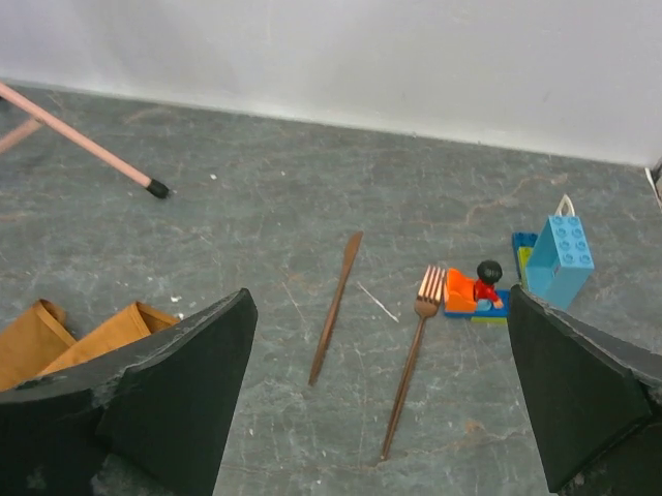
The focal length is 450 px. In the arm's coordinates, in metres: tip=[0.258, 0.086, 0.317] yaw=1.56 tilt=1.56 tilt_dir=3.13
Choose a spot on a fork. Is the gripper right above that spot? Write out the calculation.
Fork: pixel (430, 293)
Going straight down, the gripper lands at: (371, 487)
Gap right in the picture ~ 0.066 m
Gap up in the picture ~ 0.204 m
Picture right, in the arm's axes = (cos(yaw), sin(yaw)) = (cos(1.56), sin(1.56)) = (0.011, 1.000)
Picture up, in the arm's axes = (-sin(yaw), cos(yaw)) = (-1.000, 0.011)
Move = gap right * picture right + gap up * picture up = 0.066 * (0.011, 1.000) + 0.204 * (-1.000, 0.011) = (-0.203, 0.068) m
New position = tip + move = (0.258, 0.086) + (-0.203, 0.068) = (0.055, 0.154) m
Distance to move = sqrt((-0.203)**2 + 0.068**2) = 0.214 m
Lined up (within 0.02 m)? 0.214 >= 0.02, so no
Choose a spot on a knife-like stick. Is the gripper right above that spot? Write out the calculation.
Knife-like stick: pixel (352, 248)
Going straight down, the gripper lands at: (371, 487)
Gap right in the picture ~ -0.028 m
Gap up in the picture ~ 0.270 m
Picture right, in the arm's axes = (cos(yaw), sin(yaw)) = (cos(1.56), sin(1.56)) = (0.011, 1.000)
Picture up, in the arm's axes = (-sin(yaw), cos(yaw)) = (-1.000, 0.011)
Move = gap right * picture right + gap up * picture up = -0.028 * (0.011, 1.000) + 0.270 * (-1.000, 0.011) = (-0.270, -0.025) m
New position = tip + move = (0.258, 0.086) + (-0.270, -0.025) = (-0.012, 0.061) m
Distance to move = sqrt((-0.270)**2 + (-0.025)**2) = 0.271 m
Lined up (within 0.02 m)? 0.271 >= 0.02, so no
